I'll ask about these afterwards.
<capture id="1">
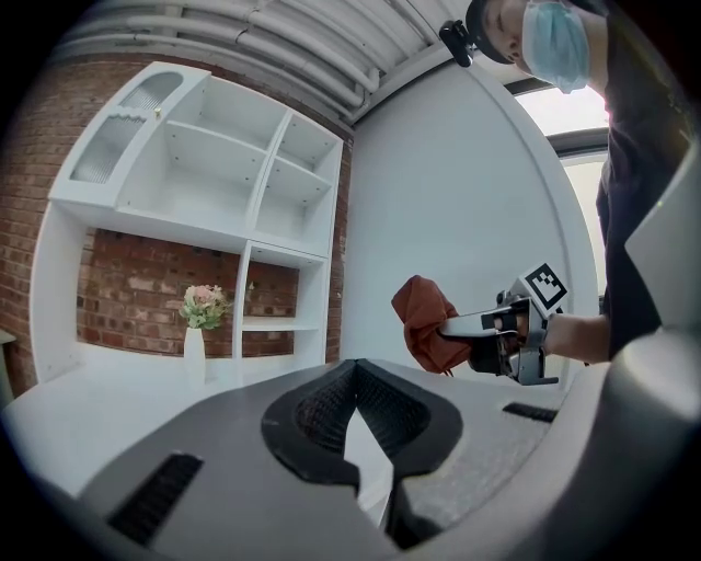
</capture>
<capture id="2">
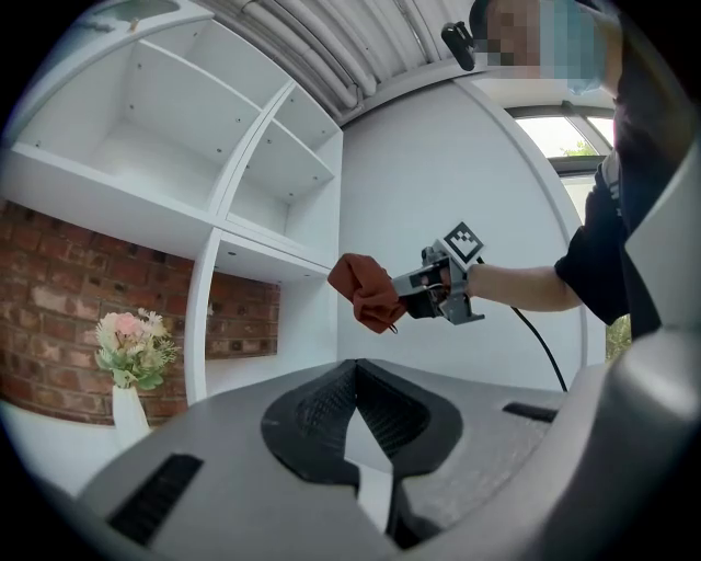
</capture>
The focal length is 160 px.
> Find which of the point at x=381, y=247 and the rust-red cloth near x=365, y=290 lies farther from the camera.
the point at x=381, y=247
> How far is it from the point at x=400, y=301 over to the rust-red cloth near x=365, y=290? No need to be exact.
7 centimetres
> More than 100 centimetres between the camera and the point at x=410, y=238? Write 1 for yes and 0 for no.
0
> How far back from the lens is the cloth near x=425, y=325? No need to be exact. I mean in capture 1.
21 centimetres
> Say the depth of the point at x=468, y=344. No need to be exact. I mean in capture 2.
48 centimetres
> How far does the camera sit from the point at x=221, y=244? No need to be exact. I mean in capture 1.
48 centimetres
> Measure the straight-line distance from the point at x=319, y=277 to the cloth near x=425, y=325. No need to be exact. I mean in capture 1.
47 centimetres
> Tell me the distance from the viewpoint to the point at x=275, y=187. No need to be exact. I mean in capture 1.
65 centimetres
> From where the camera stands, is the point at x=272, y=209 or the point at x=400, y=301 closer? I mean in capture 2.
the point at x=400, y=301
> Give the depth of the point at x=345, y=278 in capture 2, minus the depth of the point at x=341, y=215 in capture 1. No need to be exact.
-84 centimetres
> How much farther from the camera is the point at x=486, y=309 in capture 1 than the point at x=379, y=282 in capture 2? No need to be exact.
23 centimetres
